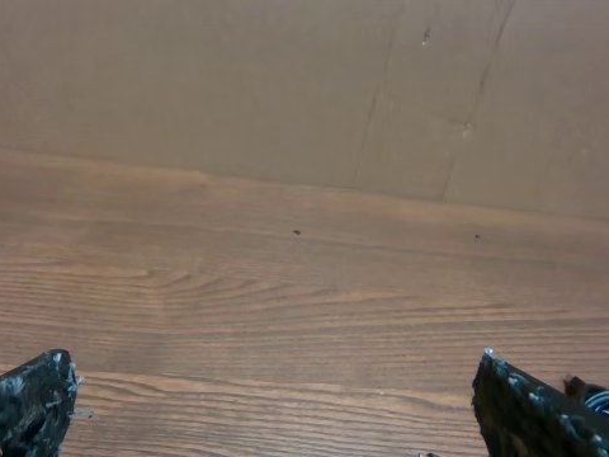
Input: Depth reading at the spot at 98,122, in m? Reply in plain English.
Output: The range from the camera to the spot at 98,122 is 0.562 m.
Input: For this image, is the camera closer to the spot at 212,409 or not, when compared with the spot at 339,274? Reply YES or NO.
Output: YES
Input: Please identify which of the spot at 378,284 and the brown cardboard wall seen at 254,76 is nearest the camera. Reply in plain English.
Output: Between the spot at 378,284 and the brown cardboard wall seen at 254,76, the one closer to the camera is the spot at 378,284.
